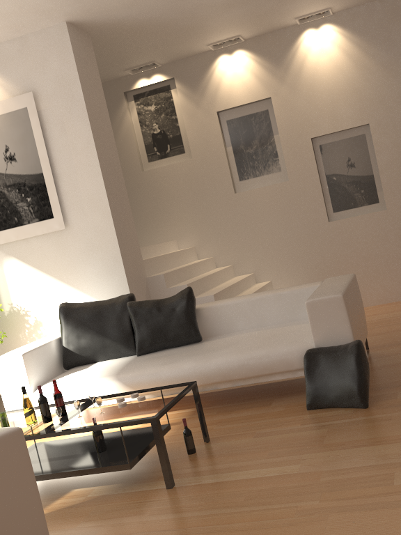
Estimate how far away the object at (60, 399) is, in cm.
404.5
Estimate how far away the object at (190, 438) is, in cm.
405.4
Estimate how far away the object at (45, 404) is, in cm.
396.9
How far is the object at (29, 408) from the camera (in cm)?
399.0
